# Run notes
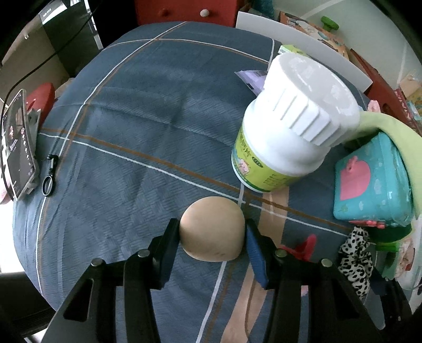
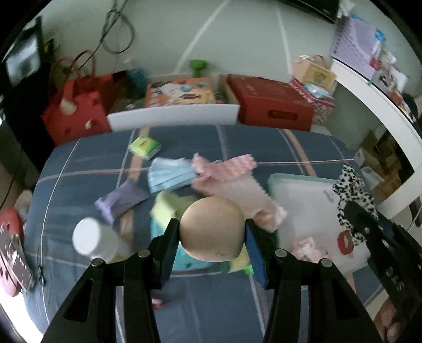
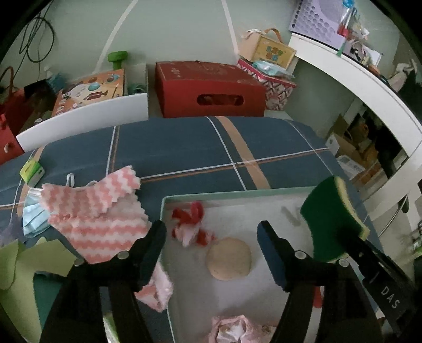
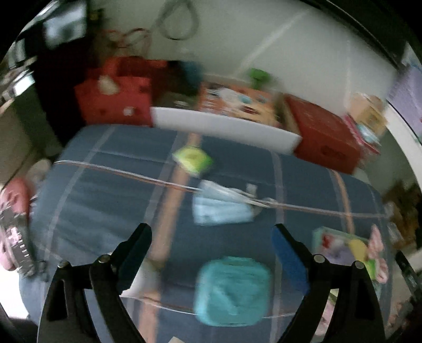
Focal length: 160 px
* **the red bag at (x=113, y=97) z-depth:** 14 inches
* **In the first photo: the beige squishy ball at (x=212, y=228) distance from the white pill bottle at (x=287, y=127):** 3 inches
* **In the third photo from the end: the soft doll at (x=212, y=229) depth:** 4 inches
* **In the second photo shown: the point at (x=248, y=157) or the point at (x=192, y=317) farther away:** the point at (x=248, y=157)
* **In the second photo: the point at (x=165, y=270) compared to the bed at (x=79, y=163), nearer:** the point at (x=165, y=270)
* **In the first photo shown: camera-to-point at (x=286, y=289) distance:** 2 inches
